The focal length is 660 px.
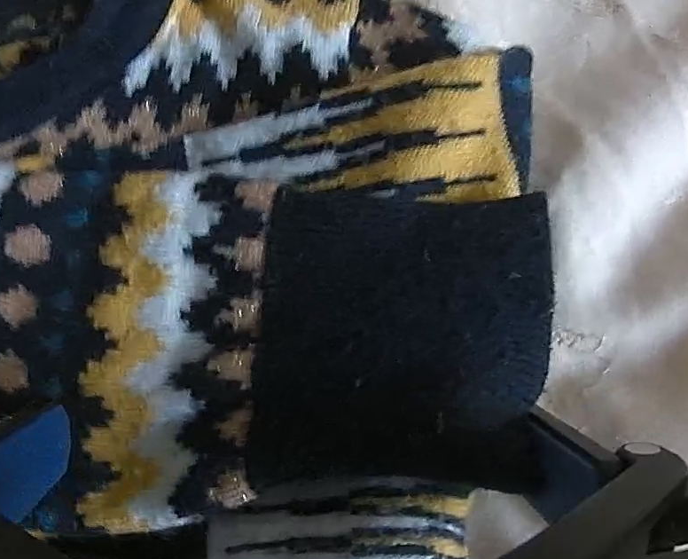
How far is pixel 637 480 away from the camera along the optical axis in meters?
0.081

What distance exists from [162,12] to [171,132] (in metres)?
0.041

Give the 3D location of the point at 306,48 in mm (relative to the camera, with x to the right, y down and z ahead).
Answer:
(-10, -66, 181)

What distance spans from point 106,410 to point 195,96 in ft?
0.310

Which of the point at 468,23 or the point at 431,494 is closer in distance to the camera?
the point at 431,494

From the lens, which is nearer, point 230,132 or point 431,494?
point 431,494

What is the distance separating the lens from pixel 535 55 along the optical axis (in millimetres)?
188

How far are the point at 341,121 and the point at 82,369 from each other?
3.63 inches

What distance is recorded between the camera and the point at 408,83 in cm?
16.6

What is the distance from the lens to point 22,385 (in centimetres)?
15.5

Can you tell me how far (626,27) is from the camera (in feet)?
0.613

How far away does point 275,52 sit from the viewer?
0.595 feet

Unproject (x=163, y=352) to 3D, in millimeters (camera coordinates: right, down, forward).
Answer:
(-44, 18, 156)

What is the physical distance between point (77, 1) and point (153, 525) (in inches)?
7.12

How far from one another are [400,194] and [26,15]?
0.162 m

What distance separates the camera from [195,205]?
168mm

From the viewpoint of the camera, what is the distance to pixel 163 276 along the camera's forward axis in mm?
162

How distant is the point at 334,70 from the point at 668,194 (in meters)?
0.100

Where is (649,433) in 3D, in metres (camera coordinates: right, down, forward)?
(0.075, 0.037, 0.146)

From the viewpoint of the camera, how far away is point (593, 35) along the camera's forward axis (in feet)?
0.616
